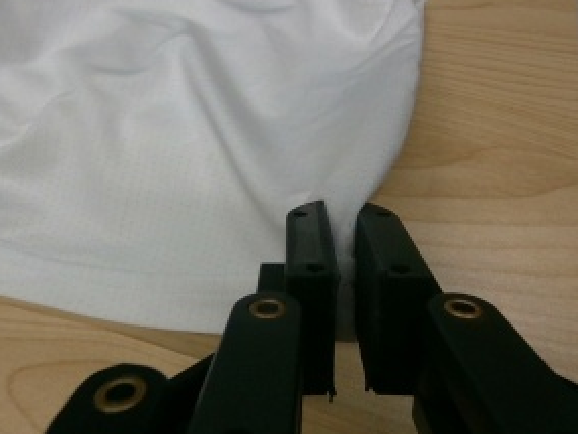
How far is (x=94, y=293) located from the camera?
0.132 metres

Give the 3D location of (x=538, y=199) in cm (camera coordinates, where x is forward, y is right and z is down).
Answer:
(15.8, 9.0, -0.6)

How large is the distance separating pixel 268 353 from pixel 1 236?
12.9 cm

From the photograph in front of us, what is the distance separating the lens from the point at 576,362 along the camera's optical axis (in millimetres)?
128

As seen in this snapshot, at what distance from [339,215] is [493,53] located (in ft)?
0.462

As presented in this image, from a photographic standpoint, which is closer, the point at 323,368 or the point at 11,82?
the point at 323,368

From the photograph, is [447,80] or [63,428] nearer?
[63,428]

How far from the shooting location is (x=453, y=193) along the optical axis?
161mm

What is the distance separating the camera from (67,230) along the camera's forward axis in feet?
0.484

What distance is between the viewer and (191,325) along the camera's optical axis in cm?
12.2

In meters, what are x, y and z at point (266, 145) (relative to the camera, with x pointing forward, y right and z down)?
(0.162, -0.008, -0.026)

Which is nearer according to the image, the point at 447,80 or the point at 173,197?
the point at 173,197

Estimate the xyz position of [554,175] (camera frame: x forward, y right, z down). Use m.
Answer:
(0.164, 0.100, -0.016)

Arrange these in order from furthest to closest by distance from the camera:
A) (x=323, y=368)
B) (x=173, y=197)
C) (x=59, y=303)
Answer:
1. (x=173, y=197)
2. (x=59, y=303)
3. (x=323, y=368)

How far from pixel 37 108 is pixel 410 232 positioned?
15.1 centimetres

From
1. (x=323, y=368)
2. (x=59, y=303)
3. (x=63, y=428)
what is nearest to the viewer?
(x=63, y=428)

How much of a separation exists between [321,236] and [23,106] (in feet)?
0.491

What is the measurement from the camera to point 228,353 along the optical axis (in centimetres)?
6.2

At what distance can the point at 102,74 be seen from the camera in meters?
0.182

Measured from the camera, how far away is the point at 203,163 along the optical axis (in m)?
0.158

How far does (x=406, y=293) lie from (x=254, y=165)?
0.091 m

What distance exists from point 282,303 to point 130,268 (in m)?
0.080

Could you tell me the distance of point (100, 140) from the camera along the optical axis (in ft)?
0.548
